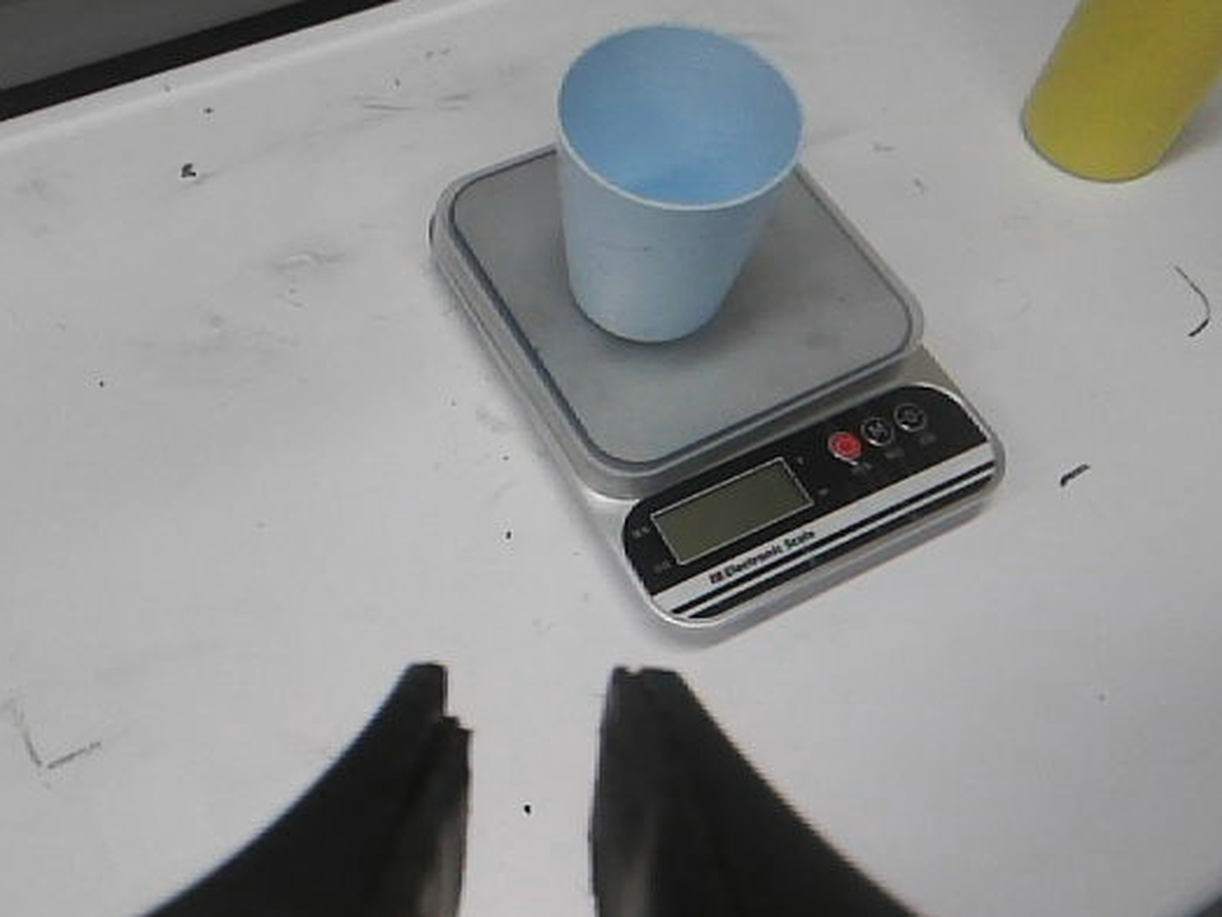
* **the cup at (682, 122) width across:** 0.068 metres.
